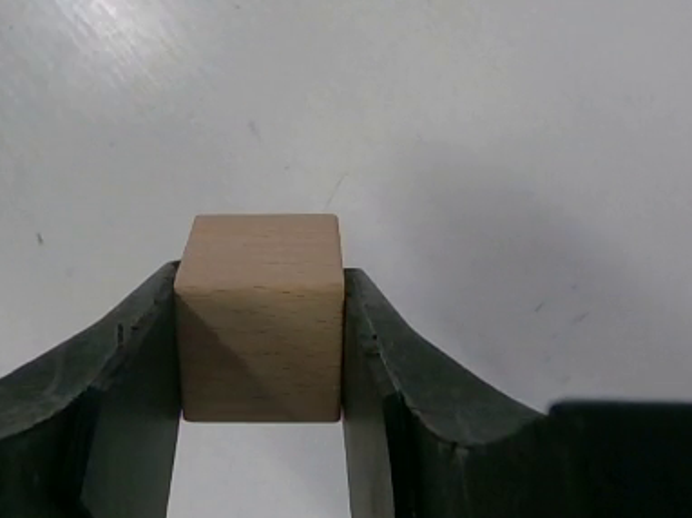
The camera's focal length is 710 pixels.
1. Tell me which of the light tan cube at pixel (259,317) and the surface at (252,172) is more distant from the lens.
surface at (252,172)
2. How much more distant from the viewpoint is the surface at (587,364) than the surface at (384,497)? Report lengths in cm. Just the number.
18.2
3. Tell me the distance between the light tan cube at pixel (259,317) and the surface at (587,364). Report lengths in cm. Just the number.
16.4
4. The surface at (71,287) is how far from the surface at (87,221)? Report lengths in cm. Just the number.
2.6
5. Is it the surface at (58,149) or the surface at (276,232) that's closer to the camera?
surface at (276,232)
